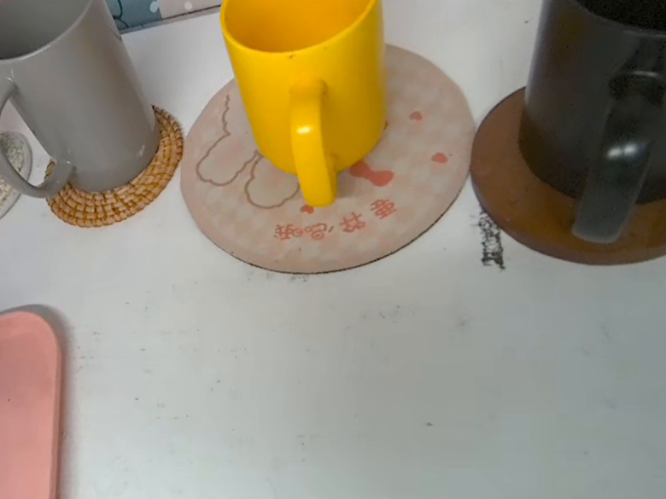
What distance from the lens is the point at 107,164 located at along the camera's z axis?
0.353 m

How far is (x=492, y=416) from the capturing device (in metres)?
0.285

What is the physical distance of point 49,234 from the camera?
1.200ft

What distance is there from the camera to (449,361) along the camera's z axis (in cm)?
29.8

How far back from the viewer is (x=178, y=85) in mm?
425

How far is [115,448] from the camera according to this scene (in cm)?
28.7

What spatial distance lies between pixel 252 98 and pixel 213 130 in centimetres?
9.1

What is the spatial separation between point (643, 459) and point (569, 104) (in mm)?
138

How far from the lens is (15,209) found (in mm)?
381

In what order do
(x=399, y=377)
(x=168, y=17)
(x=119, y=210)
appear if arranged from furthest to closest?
1. (x=168, y=17)
2. (x=119, y=210)
3. (x=399, y=377)

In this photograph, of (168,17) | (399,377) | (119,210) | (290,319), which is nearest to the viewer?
(399,377)

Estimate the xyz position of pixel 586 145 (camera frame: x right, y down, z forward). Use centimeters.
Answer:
(10.4, -4.3, 29.0)

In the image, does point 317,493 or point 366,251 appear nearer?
point 317,493

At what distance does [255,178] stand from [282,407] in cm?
13.9

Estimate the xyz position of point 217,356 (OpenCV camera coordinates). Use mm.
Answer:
(-64, 54, 309)

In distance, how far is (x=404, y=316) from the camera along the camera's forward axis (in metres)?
0.312

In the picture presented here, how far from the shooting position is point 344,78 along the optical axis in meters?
0.293

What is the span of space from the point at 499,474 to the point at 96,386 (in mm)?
200

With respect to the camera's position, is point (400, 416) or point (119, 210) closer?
point (400, 416)

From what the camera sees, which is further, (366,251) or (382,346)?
(366,251)

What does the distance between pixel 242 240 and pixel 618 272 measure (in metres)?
0.183

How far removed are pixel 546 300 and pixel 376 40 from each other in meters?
0.142

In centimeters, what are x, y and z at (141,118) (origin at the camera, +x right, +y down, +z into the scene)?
(-12.6, -8.1, 35.9)
